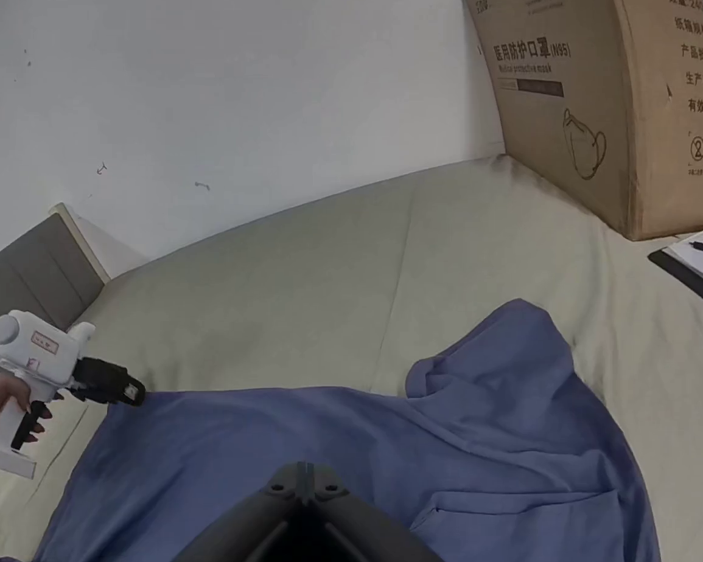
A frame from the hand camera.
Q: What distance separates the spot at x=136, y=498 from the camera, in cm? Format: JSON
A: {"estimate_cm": 26.9}
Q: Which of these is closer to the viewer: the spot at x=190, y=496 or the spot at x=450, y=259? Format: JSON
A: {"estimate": "spot at x=190, y=496"}
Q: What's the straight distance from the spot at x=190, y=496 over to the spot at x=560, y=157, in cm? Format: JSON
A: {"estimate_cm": 82.9}
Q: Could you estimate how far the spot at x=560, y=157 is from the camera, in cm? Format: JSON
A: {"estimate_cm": 61.5}
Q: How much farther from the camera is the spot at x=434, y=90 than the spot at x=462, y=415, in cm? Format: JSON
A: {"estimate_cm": 59.9}
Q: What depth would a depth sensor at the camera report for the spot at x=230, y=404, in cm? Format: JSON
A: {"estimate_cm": 37.3}
